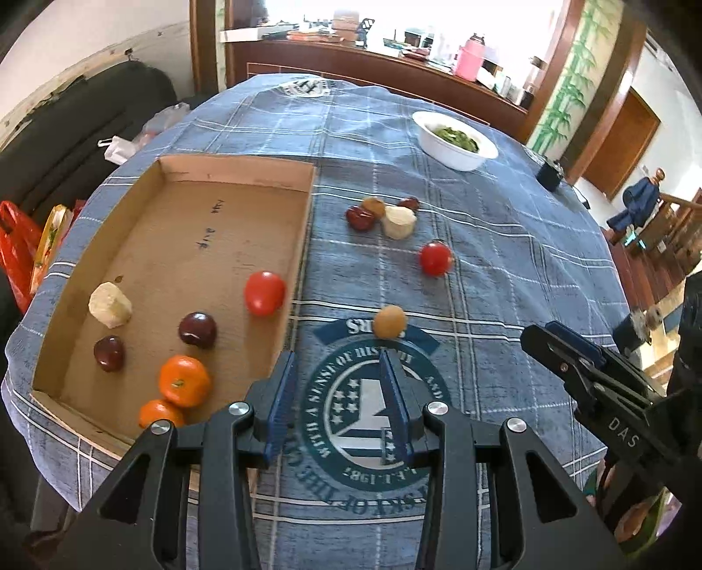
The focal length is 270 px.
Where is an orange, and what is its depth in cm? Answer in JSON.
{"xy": [184, 379], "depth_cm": 14.5}
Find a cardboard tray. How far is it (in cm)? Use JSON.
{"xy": [201, 222], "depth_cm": 24.9}
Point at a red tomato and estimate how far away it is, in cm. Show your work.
Location: (264, 291)
Edges: (265, 271), (265, 315)
Size in pixels = 315 − 271 = 44 px
True size ≈ 3.3 cm
Distance from the camera = focal length × true size / size in pixels = 270 × 3.3 / 44 = 20.2 cm
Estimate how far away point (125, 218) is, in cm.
22.1
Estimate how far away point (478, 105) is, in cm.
62.8
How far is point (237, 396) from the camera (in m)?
0.171
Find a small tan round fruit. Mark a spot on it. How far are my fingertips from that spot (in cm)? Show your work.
Where the fingertips would meet: pixel (337, 358), depth ≈ 13.1 cm
Small tan round fruit: pixel (391, 319), depth ≈ 20.4 cm
Forward = object depth − fingertip depth = 20.4 − 13.1 = 7.3 cm
Right of the fingertips ≈ 4.1 cm
Down from the fingertips ≈ -1.1 cm
Total distance = √(forward² + right² + down²) = √(7.3² + 4.1² + (-1.1)²) = 8.4 cm
